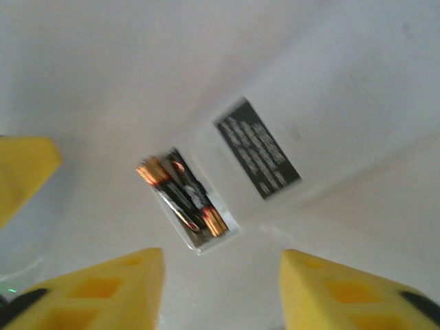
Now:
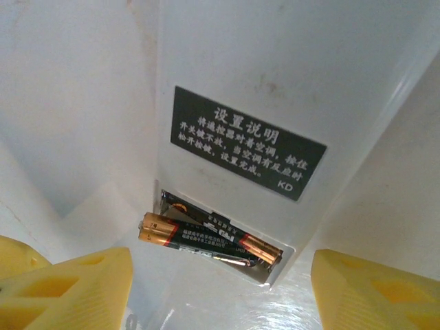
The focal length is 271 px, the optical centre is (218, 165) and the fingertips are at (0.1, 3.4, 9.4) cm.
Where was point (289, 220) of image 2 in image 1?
[251, 210]
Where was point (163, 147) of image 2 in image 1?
[206, 123]
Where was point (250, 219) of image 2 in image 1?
[227, 198]
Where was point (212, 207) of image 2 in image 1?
[207, 177]
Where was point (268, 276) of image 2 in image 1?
[202, 244]
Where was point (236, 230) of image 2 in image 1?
[206, 201]
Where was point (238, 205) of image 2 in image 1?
[227, 185]
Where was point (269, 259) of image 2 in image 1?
[214, 232]
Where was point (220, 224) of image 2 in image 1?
[198, 192]
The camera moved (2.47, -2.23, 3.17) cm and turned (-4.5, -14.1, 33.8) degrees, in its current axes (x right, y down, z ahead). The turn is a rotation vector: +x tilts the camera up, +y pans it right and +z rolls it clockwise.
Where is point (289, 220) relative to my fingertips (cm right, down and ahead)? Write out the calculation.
Same point in image 1: (251, 210)
Lens distortion: small
Without the rotation = (251, 210) rotated by (4.5, 14.1, -33.8) degrees = (333, 144)
Disparity in y = 144 − 220 = -76 px
Pixels from centre = 144 − 165 = -21 px
Depth = (focal length × move down − pixels from centre × move ahead) / disparity = (271 × (-2.23) − (-21) × 3.17) / (-76) = (-604.33 − (-66.57)) / (-76) = -537.76 / (-76) = 7.1 cm
Right of the camera = (x − centre x) × depth / focal length = (289 − 218) × 7.1 / 271 = 1.9 cm
Down from the camera = (y − centre y) × depth / focal length = (220 − 165) × 7.1 / 271 = 1.4 cm
From the fingertips = (right, down, depth) − fingertips = (1.9, 1.4, 7.1) − (0.1, 3.4, 9.4) = (1.8, -2.0, -2.3) cm
If I closed now, would that point be between the fingertips? no
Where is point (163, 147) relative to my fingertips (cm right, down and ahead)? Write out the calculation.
Same point in image 1: (206, 123)
Lens distortion: small
Without the rotation = (206, 123) rotated by (4.5, 14.1, -33.8) degrees = (241, 96)
Disparity in x = 241 − 163 = 78 px
Pixels from centre = 241 − 218 = 23 px
Depth = (focal length × move right − pixels from centre × move ahead) / disparity = (271 × 2.47 − 23 × 3.17) / 78 = (669.37 − 72.91) / 78 = 596.46 / 78 = 7.6 cm
Right of the camera = (x − centre x) × depth / focal length = (163 − 218) × 7.6 / 271 = -1.5 cm
Down from the camera = (y − centre y) × depth / focal length = (147 − 165) × 7.6 / 271 = -0.5 cm
From the fingertips = (right, down, depth) − fingertips = (-1.5, -0.5, 7.6) − (0.1, 3.4, 9.4) = (-1.6, -3.9, -1.8) cm
If I closed now, would that point be between the fingertips? no
